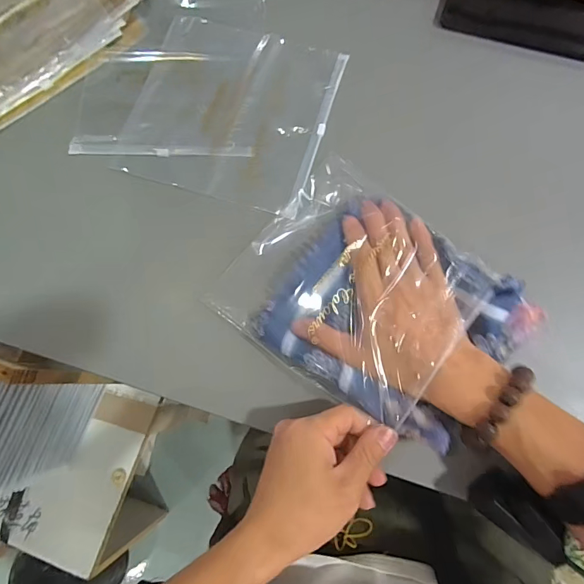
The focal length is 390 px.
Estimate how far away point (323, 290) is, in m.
0.316
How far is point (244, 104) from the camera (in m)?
0.409
